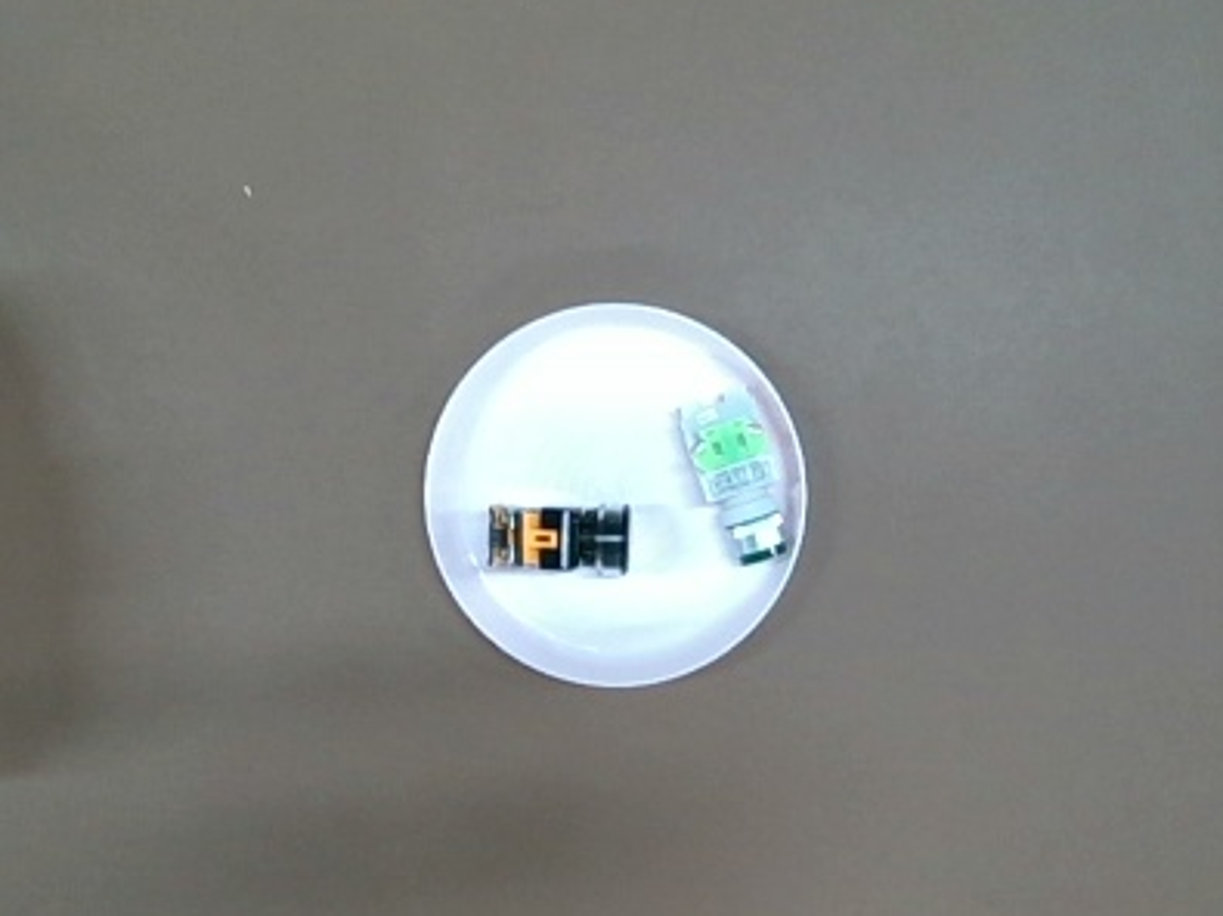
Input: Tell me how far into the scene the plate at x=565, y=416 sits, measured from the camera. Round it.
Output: 0.59 meters
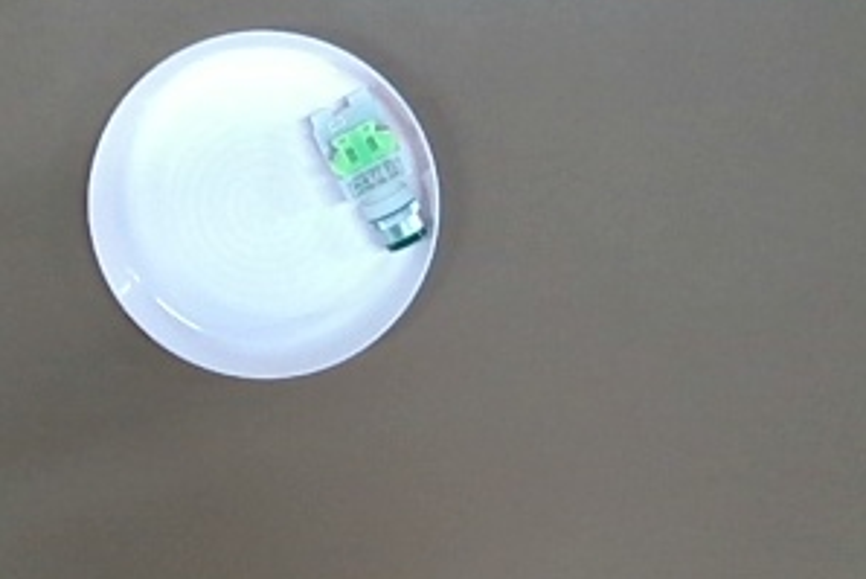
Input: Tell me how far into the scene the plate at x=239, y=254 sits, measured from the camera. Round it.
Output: 0.61 meters
